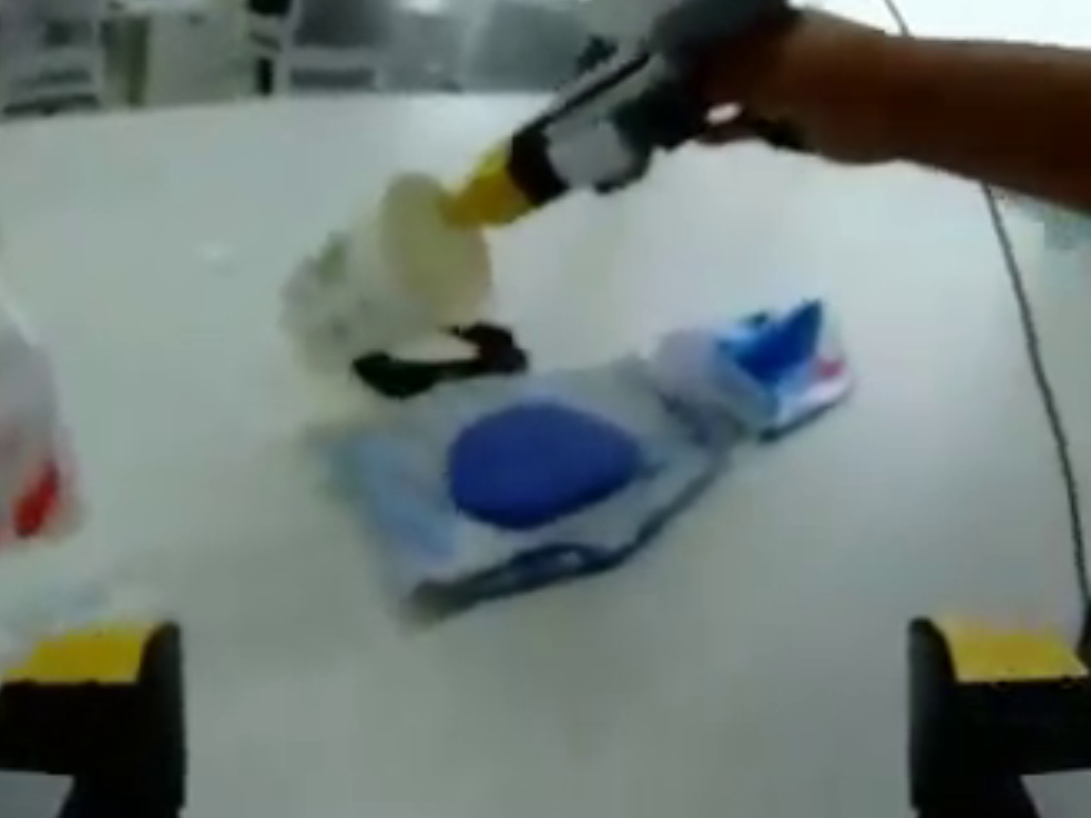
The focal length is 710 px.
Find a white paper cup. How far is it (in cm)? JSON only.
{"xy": [404, 274], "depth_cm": 28.5}
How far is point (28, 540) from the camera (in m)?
0.177
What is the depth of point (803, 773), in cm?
21.8
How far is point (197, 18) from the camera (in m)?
2.569
